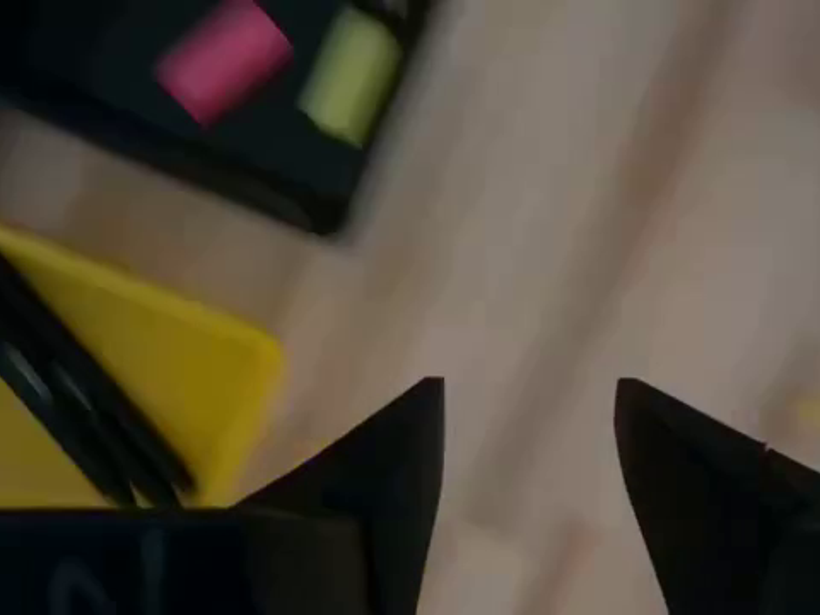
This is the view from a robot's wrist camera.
Question: How far am I from the pink eraser at x=222, y=55, measured at the fingertips in centimetres?
Answer: 19.6 centimetres

Question: Is the black pens at x=41, y=385 to the gripper's left or to its right?
Answer: left

Question: How much further along its pointing direction must the tool tip go to reach the level of the black pens at x=41, y=385 in centimetres?
Answer: 9.1 centimetres

